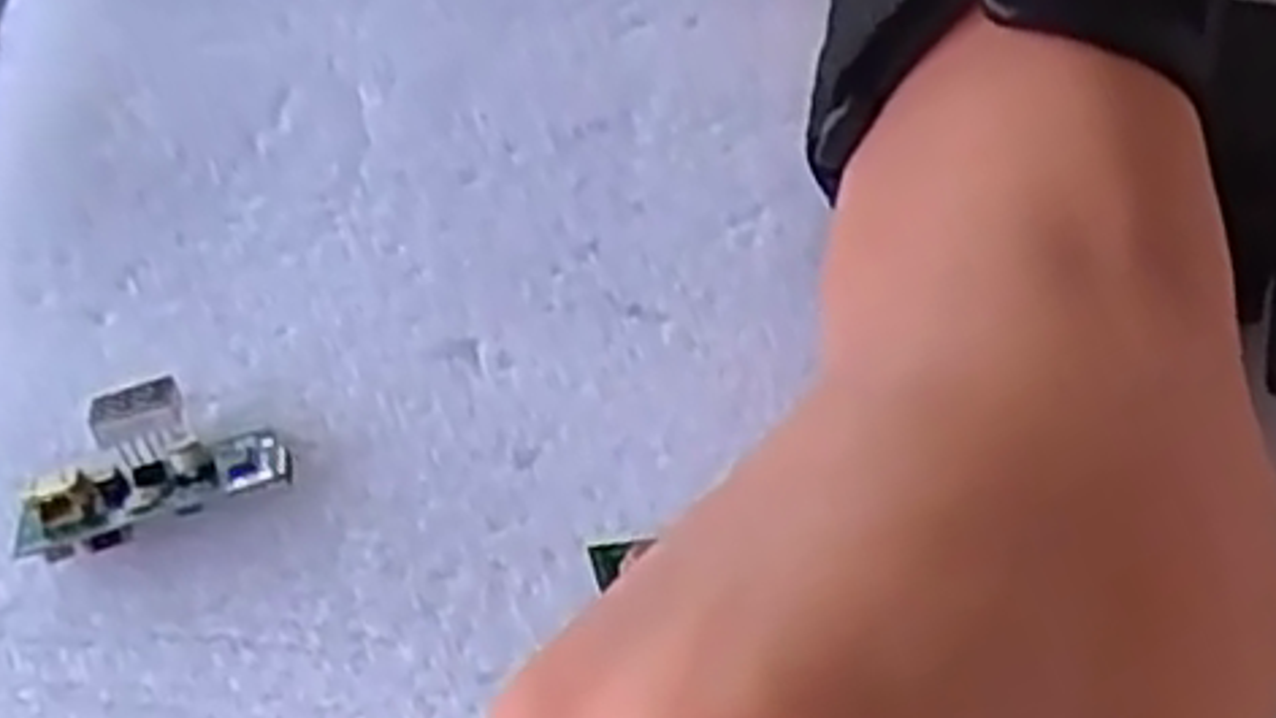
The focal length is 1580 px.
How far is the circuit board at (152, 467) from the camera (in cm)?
23.5
